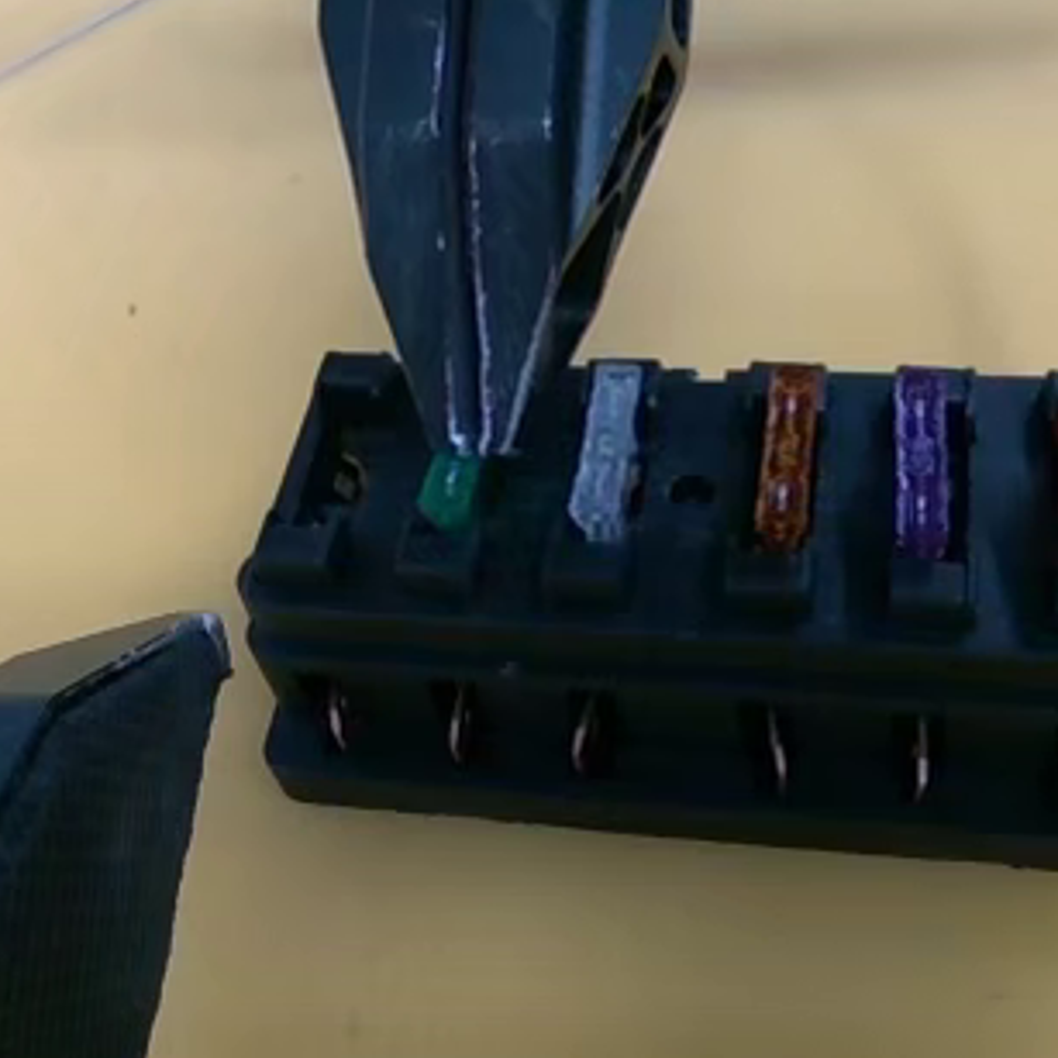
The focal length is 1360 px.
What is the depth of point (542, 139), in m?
0.116
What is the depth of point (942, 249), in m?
0.192
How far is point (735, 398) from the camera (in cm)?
14.4
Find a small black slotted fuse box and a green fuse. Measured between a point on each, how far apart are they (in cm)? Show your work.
Small black slotted fuse box: at (763, 608), depth ≈ 12.9 cm
Green fuse: at (449, 480), depth ≈ 13.5 cm
Offset in the image plane ≈ 3.3 cm
Depth offset = 13.5 - 12.9 = 0.6 cm
Straight-line distance = √(offset in the image plane² + depth offset²) = √(3.3² + 0.6²) = 3.4 cm
